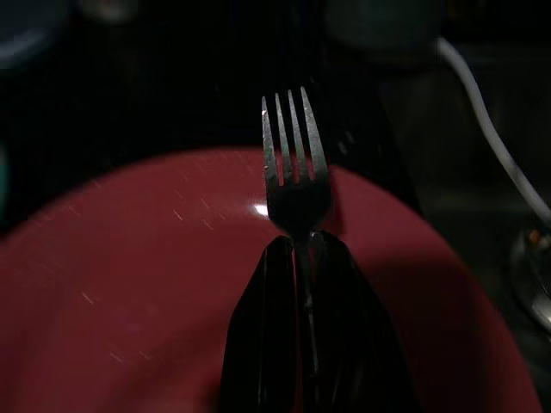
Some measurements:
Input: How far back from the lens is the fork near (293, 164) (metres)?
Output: around 0.147 m
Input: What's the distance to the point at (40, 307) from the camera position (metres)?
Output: around 0.141 m
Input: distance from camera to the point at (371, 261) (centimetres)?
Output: around 14.8 cm
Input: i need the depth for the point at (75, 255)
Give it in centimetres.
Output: around 15.3 cm
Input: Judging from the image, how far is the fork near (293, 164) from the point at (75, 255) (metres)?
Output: around 0.104 m
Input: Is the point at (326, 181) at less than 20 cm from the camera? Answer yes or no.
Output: yes
